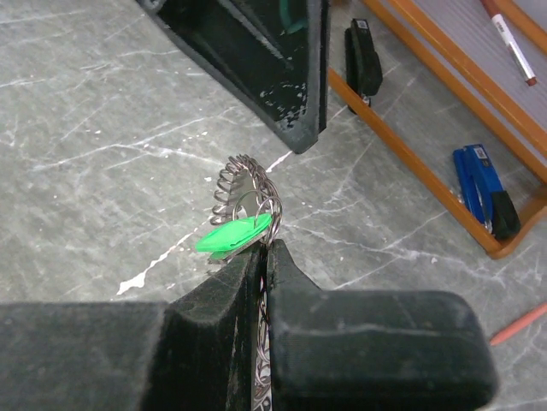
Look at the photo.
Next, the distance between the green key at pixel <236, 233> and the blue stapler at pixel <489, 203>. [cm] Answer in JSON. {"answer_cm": 46.9}
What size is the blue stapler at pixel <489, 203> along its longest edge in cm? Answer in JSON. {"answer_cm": 14.8}
